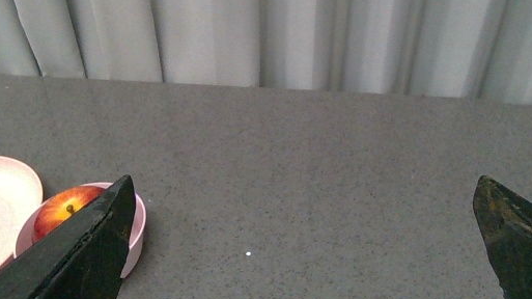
the apple seen at (63, 206) side-to-side offset relative to the gripper:
left 7.9 inches
gripper-frame vertical shift to the apple seen at (63, 206):
down 8.8 inches
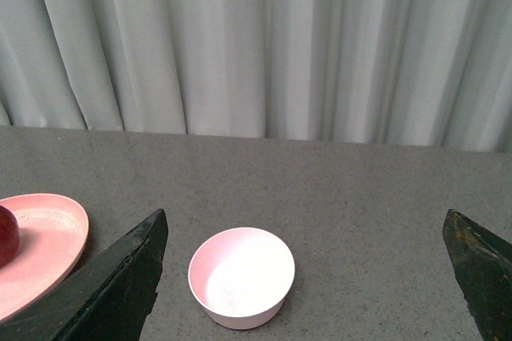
the pale pink bowl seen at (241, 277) side-to-side offset relative to the gripper:
left 1.8 inches
gripper-frame vertical shift to the pale pink bowl:
down 11.6 inches
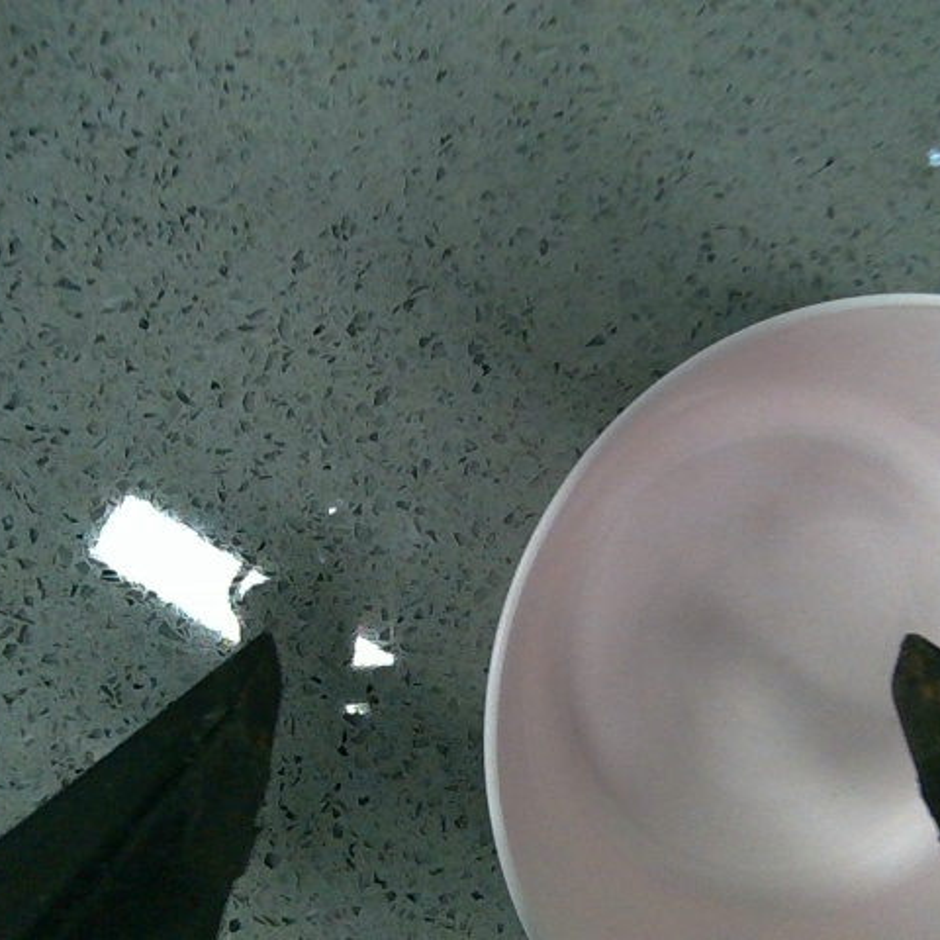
the bowl seen at (762, 627) side-to-side offset relative to the gripper:
right 1.5 inches
